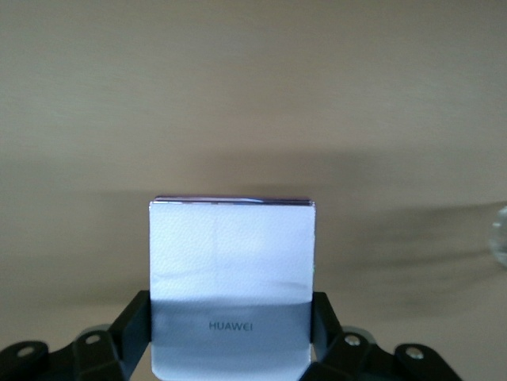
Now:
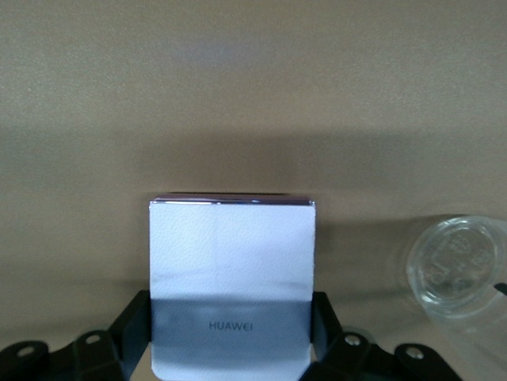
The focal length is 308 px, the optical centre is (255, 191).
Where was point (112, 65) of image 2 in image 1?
[318, 115]
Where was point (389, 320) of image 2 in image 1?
[475, 272]
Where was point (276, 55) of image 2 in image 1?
[411, 105]
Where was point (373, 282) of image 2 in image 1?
[465, 246]
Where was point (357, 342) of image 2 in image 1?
on the gripper
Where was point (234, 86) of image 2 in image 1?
[386, 125]
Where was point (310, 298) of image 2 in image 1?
on the gripper
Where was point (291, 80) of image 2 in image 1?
[419, 120]
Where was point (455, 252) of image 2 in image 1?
out of view
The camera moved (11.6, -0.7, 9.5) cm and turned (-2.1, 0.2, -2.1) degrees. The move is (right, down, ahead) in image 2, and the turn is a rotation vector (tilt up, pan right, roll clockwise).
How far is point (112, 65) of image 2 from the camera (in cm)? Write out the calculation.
In image 1: (318, 115)
Lens distortion: small
Corrected for the turn = (318, 115) rotated by (2.1, -0.2, 2.1) degrees = (320, 105)
Shift in x = 320 - 112 = 208 px
Pixels from centre = 320 - 255 = 65 px
Depth = (focal length × move right - pixels from centre × move ahead) / shift = (308 × 11.6 - 65 × 9.5) / 208 = (3572.8 - 617.5) / 208 = 2955.3 / 208 = 14.2 cm
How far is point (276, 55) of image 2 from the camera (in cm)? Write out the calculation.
In image 1: (411, 105)
Lens distortion: small
Corrected for the turn = (411, 105) rotated by (2.1, -0.2, 2.1) degrees = (415, 99)
Shift in x = 415 - 276 = 139 px
Pixels from centre = 415 - 255 = 160 px
Depth = (focal length × move right - pixels from centre × move ahead) / shift = (308 × 11.6 - 160 × 9.5) / 139 = (3572.8 - 1520) / 139 = 2052.8 / 139 = 14.8 cm
